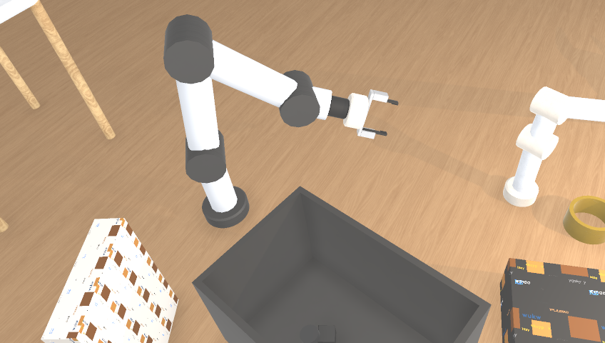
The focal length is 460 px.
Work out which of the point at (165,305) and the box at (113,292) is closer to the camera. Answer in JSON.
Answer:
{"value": "box at (113,292)"}
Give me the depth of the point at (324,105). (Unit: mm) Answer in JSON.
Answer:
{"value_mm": 967}
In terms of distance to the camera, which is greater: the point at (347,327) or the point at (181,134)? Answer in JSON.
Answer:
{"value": "point at (181,134)"}
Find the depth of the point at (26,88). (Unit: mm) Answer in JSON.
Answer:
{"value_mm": 1501}
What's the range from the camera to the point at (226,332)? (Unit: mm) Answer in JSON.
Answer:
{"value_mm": 827}
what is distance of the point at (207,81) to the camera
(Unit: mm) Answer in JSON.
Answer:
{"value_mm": 844}
